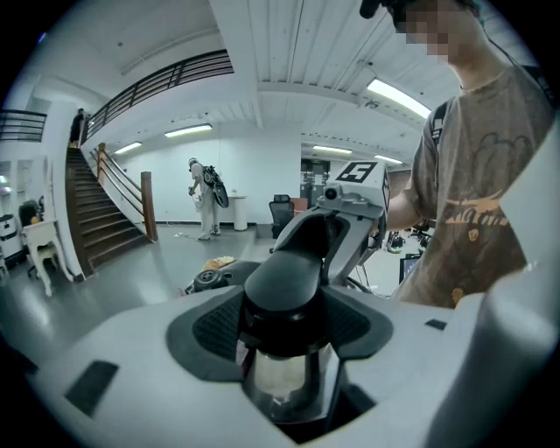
I want to know how far point 179,153 is from point 289,158. Report lengths in meters. Just the number.
2.87
I want to know how far point 238,238 is from point 182,282. Report lengths in meters. Just the number.
1.34
I want to know how far point 194,139 is from point 258,143. Report lengths in meters. Just the number.
1.69
Camera-wise, point 182,282 or point 239,198, which is closer?
point 182,282
Work out how far point 179,153 is from the camera's viewpoint. Report lengths in meters. Just the number.
2.71
Farther one, point 289,158 or point 238,238?
point 289,158
Let me know the depth of point 194,139. Report lengths in meters. Just the number.
2.67
